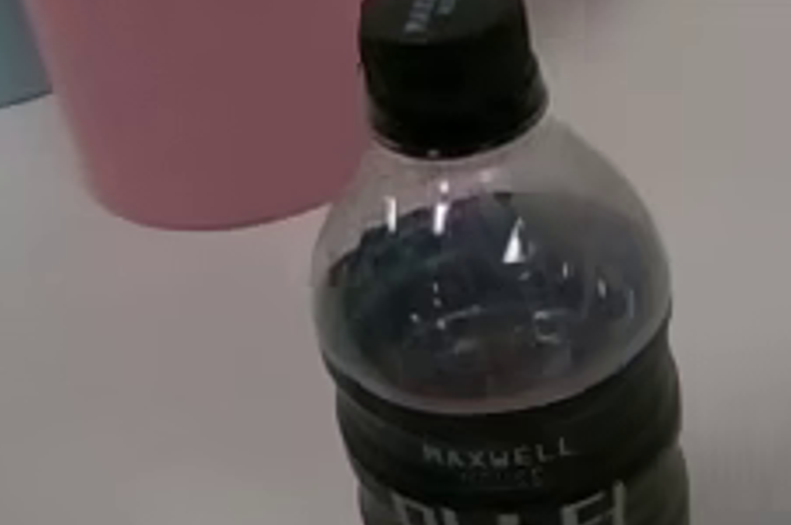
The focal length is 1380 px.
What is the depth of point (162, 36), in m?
0.487
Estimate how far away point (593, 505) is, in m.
0.252
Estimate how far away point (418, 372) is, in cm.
24.2
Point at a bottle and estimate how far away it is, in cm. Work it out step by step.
Location: (495, 330)
Endpoints: (338, 401), (672, 370)
Size in pixels = sqrt((672 - 338)^2 + (401 - 370)^2) = 335 px
Physical size: about 6.3 cm
Distance = focal length * physical size / size in pixels = 1380 * 6.3 / 335 = 26.0 cm
